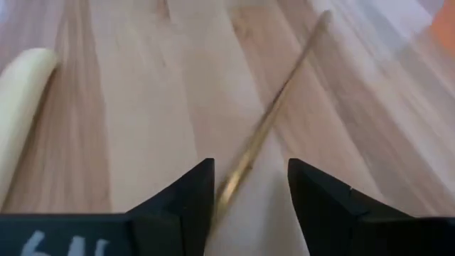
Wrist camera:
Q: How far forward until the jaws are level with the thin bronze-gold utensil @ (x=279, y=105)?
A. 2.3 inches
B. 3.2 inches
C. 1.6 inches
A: C
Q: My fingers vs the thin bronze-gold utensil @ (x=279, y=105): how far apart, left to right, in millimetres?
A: Right by 19 millimetres
